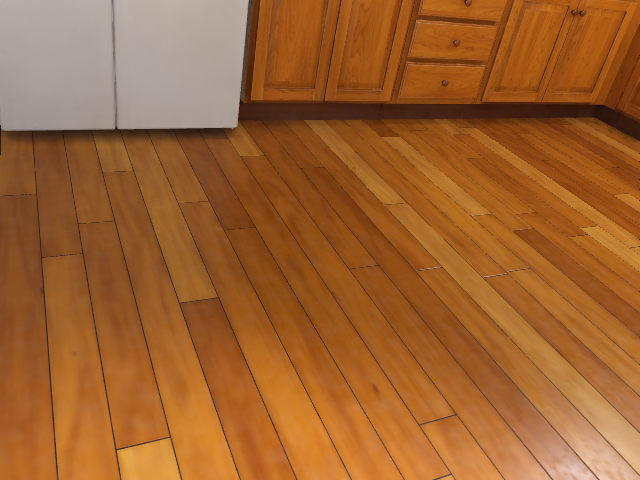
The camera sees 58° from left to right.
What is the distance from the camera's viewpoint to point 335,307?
162.9 cm

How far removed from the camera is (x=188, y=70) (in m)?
2.251

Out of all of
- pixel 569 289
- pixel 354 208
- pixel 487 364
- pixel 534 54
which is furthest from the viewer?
pixel 534 54

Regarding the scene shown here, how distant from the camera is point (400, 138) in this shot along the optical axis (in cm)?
279.4

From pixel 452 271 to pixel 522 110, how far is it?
1851 mm

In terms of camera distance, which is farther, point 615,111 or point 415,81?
point 615,111

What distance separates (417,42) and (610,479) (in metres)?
2.040

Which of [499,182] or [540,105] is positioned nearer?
[499,182]

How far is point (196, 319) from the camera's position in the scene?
149.6 cm

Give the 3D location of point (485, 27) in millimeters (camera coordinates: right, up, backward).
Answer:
(808, 1038, -2800)

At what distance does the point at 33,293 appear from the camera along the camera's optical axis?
147.8 centimetres

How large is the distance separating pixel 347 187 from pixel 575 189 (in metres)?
1.116

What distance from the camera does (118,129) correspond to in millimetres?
2368

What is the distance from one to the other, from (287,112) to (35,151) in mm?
1124

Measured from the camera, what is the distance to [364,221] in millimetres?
2063

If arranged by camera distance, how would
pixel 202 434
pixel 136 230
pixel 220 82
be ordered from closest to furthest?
pixel 202 434
pixel 136 230
pixel 220 82

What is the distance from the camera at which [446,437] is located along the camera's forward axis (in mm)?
1305

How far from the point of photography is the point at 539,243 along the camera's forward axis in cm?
213.8

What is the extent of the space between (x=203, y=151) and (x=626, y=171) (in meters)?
2.119

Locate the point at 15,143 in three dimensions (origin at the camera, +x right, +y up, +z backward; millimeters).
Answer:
(-1129, 358, -2127)

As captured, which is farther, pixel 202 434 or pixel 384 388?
pixel 384 388

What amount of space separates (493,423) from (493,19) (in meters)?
2.126

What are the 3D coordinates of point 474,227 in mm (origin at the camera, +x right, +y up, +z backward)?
(582, 47, -2160)
